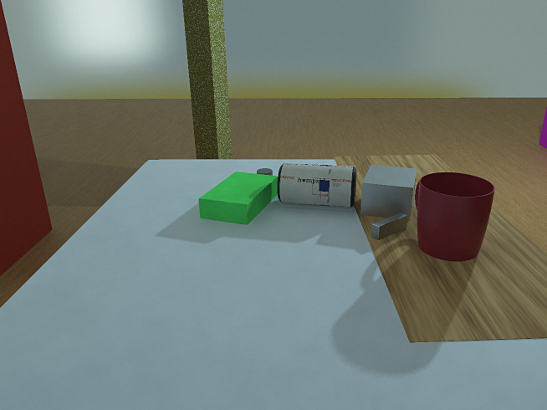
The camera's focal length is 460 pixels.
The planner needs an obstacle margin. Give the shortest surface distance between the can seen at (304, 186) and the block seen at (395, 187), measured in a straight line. 1.2 cm
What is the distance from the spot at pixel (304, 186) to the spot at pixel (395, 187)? 13.8 cm
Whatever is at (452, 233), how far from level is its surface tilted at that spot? 86°
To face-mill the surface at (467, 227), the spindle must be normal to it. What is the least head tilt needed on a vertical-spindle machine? 87°
